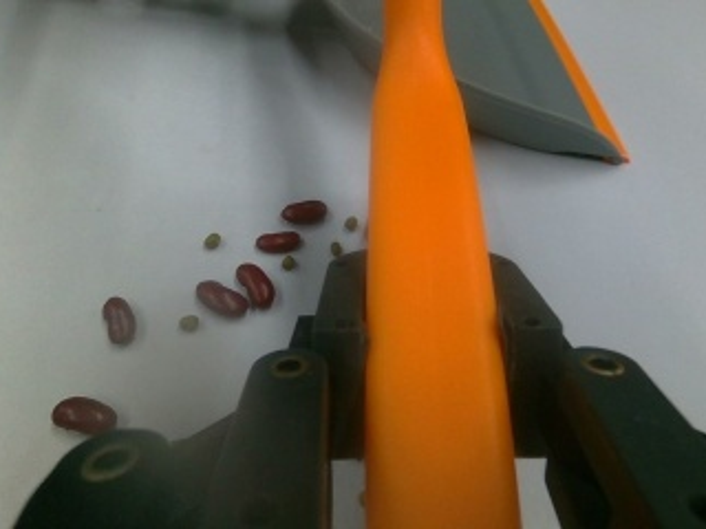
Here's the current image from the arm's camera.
**Which is farther from the spot the photo was taken from, the spot at [142, 395] or the spot at [625, 93]? Format: JSON**
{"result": "spot at [625, 93]"}

**The spot at [598, 34] is less than 20 in from camera, true? Format: JSON**
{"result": true}

**how about the spot at [100, 102], is it farther than 20 in from the camera
Format: JSON**
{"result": false}

**At what distance from the camera does the spot at [625, 177] appear? [inches] Format: JSON**
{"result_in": 8.3}

**For this image, determine the depth of the spot at [629, 241]. [inches] Format: JSON**
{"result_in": 7.5}

**If you stretched a string from the spot at [629, 241] straight to the spot at [100, 102], how long would it be? [inches] Format: JSON**
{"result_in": 8.6}

**Is the spot at [336, 168] nearer than 5 in to the camera or not? Format: JSON**
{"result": false}

**How much distance lies between the spot at [142, 395] and the spot at [625, 93], point to point? [inches] Format: JSON**
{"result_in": 10.6}

